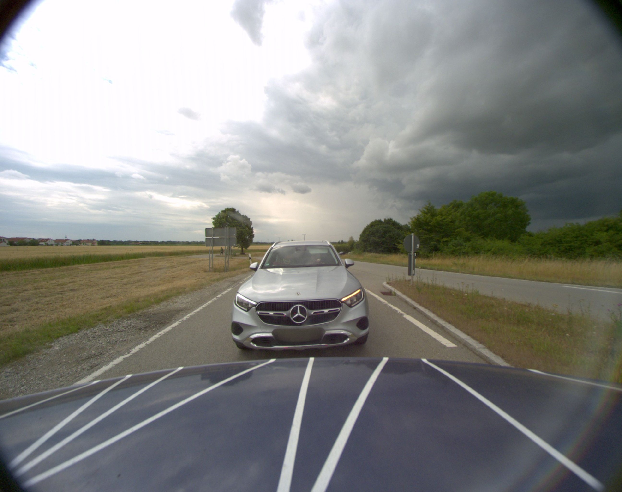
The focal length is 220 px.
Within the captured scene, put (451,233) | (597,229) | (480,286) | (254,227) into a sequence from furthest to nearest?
(254,227)
(451,233)
(597,229)
(480,286)

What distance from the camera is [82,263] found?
19.9 meters

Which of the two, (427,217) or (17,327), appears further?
(427,217)

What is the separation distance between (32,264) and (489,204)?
4272cm

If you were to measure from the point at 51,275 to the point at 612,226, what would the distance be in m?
38.6

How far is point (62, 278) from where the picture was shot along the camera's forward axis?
1255 cm

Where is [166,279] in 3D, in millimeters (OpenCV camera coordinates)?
(-8065, 1730, 12081)

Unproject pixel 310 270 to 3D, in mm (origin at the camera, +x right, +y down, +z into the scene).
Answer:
(-43, 494, 4845)

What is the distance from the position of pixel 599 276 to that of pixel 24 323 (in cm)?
2071

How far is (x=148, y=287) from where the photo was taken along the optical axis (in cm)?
986

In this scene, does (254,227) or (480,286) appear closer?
(480,286)

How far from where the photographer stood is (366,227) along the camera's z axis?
2112 inches

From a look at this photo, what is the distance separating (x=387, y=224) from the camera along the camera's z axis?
136 ft

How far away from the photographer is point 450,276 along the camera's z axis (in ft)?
39.0

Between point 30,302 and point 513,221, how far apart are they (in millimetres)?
35106

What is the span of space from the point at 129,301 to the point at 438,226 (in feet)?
82.7

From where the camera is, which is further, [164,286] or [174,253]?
[174,253]

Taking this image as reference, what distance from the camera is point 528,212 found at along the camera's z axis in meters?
24.0

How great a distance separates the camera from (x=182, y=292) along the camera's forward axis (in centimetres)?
840

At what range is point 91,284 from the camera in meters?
10.5

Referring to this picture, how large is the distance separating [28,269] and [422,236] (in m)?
34.6

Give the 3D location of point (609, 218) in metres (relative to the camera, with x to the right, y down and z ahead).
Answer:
(26.34, -2.70, 19.35)

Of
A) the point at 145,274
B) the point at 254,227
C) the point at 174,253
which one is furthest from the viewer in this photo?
the point at 254,227
